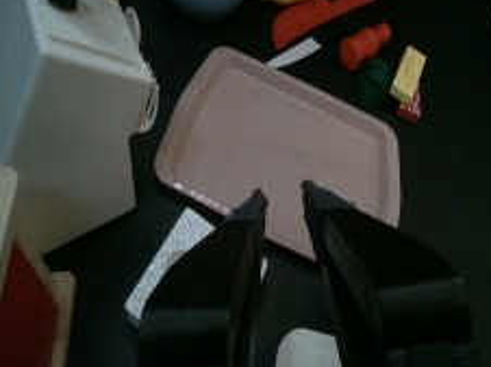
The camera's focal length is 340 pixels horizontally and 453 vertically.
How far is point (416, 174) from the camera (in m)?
0.374
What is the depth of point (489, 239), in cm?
35.2
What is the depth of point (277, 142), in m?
0.352
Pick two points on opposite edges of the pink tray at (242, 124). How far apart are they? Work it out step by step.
Real size ≈ 23.1 cm
Edge pixels: (176, 105), (398, 216)
Size in pixels = √((398 - 176)² + (216 - 105)²) = 248 px
